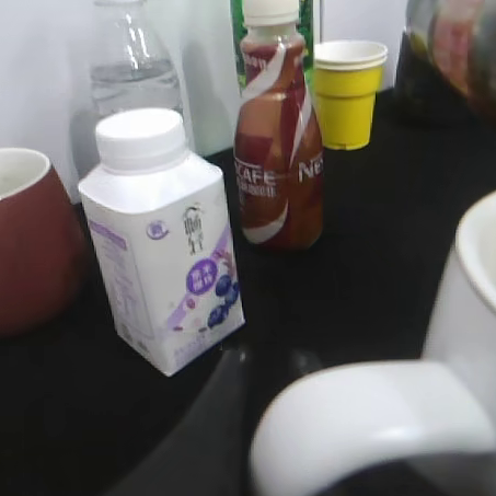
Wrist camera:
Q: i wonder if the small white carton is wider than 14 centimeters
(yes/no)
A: No.
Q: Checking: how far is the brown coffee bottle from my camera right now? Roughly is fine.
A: 32 centimeters.
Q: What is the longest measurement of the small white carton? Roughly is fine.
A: 12 centimeters.
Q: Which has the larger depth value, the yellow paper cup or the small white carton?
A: The yellow paper cup.
